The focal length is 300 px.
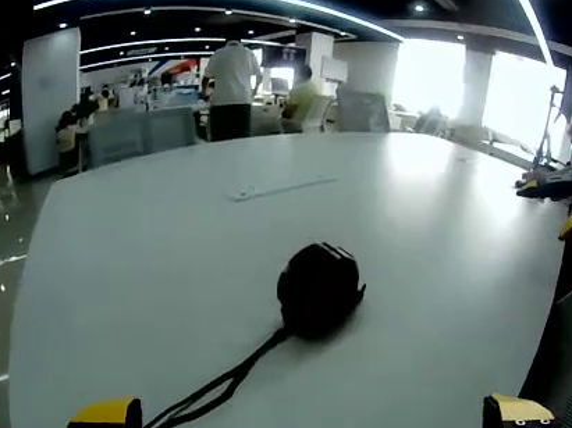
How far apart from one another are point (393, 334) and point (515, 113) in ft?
18.346

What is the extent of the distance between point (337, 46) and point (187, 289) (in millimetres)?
7830

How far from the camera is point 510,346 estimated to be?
0.827 ft

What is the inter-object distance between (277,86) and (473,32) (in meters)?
3.952

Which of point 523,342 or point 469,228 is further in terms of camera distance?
point 469,228

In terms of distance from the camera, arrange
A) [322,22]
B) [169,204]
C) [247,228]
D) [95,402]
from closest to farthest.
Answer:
1. [95,402]
2. [247,228]
3. [169,204]
4. [322,22]

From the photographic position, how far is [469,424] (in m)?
0.178

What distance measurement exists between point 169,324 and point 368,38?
23.823 ft

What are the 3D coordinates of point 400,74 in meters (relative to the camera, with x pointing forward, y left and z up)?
(5.611, -2.353, 3.170)

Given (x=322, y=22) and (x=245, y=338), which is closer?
(x=245, y=338)

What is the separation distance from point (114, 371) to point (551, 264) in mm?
748

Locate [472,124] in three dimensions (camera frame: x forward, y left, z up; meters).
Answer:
(4.561, -3.399, 1.836)

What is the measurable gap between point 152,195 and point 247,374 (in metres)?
0.543

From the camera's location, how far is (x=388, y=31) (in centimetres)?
503.1

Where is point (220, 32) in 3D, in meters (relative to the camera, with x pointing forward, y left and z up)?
(5.875, 1.664, 4.294)

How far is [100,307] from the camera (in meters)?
0.323

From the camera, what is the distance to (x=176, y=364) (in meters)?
0.256

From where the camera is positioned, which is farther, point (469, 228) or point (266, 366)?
point (469, 228)

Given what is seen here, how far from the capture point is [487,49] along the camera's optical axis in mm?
3899

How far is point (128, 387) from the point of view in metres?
0.225

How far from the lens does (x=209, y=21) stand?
17.142 feet

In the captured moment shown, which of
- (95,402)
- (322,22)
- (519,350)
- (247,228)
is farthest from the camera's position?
(322,22)

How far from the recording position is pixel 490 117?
13.920ft
